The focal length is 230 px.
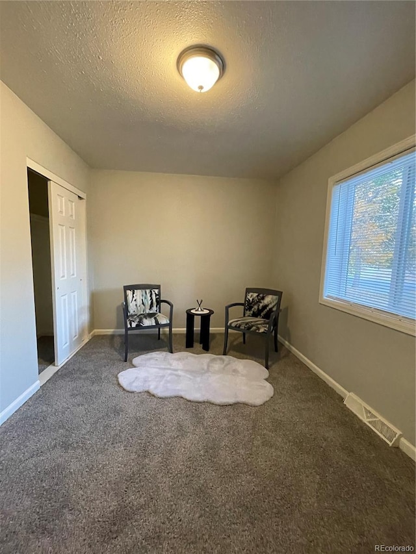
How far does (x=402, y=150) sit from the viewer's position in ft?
5.58

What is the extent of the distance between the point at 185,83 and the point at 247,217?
238 centimetres

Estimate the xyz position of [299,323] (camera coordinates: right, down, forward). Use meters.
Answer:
(1.20, 0.62, 3.04)

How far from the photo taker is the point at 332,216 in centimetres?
246

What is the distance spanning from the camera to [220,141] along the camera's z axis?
254 centimetres

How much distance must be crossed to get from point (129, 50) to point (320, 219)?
230cm

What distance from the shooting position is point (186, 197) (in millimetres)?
3742

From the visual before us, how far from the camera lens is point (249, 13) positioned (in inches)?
47.9

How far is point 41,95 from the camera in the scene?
1.87 meters

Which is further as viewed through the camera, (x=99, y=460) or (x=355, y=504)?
(x=99, y=460)

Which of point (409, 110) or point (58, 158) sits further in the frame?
point (58, 158)

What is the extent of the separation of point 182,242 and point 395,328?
2.93 m

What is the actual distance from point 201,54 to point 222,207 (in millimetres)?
2425

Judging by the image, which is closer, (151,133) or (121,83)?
(121,83)

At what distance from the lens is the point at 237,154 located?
2.89m

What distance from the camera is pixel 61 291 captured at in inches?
106

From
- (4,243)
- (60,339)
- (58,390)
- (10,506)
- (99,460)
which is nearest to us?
(10,506)

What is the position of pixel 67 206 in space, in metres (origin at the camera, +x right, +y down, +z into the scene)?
(-1.70, -0.86, 2.80)

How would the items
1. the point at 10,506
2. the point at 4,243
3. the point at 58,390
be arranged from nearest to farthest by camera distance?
the point at 10,506
the point at 4,243
the point at 58,390

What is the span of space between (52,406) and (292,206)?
3.58m

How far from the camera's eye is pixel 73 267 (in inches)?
118

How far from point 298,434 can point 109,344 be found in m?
2.63

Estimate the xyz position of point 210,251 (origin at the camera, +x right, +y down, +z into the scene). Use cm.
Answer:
(5, -44, 389)
